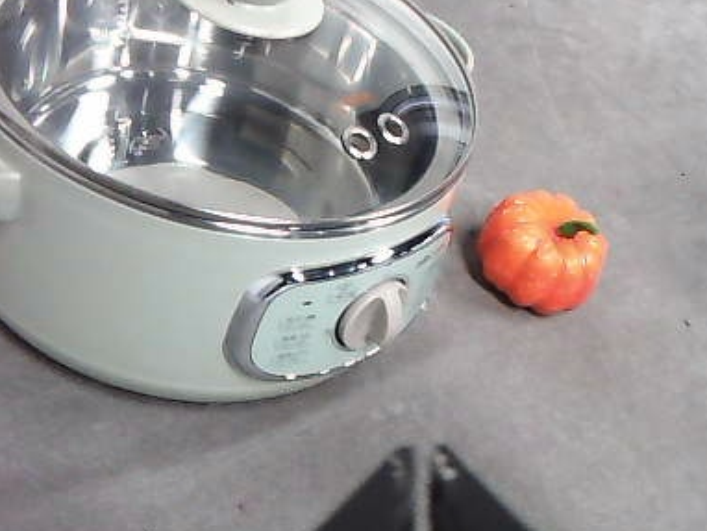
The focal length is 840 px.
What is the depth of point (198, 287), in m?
0.34
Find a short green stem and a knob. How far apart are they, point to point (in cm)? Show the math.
Short green stem: at (570, 228), depth ~ 51.8 cm
Knob: at (374, 317), depth ~ 38.0 cm
Gap across the image ~ 12.5 cm
Depth gap = 51.8 - 38.0 = 13.8 cm
Distance = sqrt(gap across the image**2 + depth gap**2) = sqrt(12.5**2 + 13.8**2) = 18.6 cm
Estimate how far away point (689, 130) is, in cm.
77.2
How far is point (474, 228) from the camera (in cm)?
58.2
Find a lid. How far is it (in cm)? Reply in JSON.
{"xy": [197, 113], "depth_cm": 48.6}
